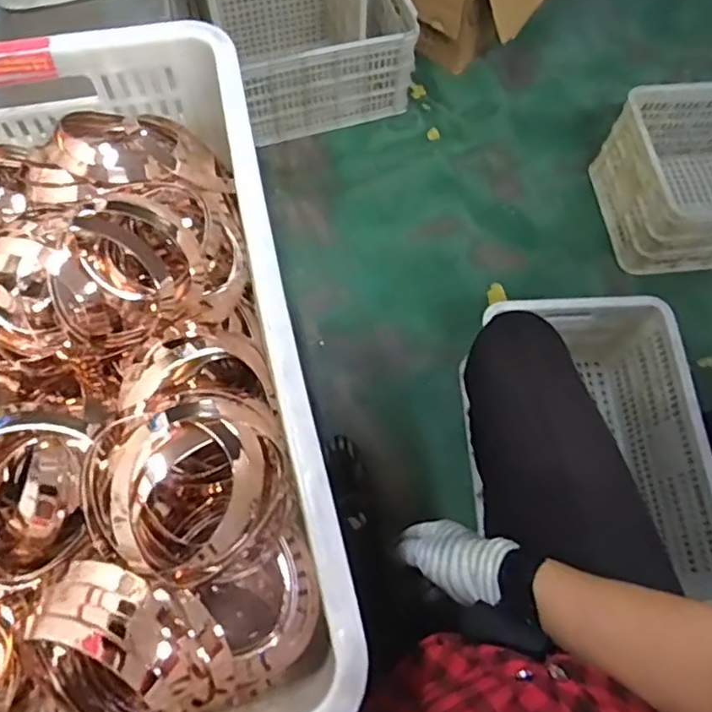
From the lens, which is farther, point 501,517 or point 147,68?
point 501,517

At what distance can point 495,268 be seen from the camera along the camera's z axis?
156.9 centimetres

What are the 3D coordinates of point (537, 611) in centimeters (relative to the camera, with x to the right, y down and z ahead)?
(14.7, 20.1, 53.0)

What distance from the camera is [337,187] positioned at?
5.464 feet

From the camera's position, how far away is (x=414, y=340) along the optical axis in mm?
1441

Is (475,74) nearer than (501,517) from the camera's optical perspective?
No

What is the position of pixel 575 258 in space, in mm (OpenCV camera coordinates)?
(557, -256, 1557)

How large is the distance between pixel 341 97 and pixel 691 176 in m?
0.978

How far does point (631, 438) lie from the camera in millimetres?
1338

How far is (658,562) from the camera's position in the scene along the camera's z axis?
1.880ft

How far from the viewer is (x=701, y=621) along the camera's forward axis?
0.434 meters

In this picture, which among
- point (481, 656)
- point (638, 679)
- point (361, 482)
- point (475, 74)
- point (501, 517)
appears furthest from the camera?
point (475, 74)

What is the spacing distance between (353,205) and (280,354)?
1318 millimetres

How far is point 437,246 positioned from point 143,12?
0.911 m

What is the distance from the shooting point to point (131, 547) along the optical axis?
0.399m

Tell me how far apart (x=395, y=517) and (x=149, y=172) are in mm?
970

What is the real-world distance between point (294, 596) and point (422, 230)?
1.298 m

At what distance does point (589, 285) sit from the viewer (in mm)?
1558

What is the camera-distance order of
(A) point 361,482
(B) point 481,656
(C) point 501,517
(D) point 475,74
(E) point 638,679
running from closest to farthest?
1. (E) point 638,679
2. (B) point 481,656
3. (C) point 501,517
4. (A) point 361,482
5. (D) point 475,74

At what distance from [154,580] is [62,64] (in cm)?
41.9

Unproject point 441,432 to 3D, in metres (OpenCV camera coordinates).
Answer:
(0.186, 0.157, 1.387)

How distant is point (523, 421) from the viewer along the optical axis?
1.987ft

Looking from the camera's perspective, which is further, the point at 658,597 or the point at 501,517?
the point at 501,517
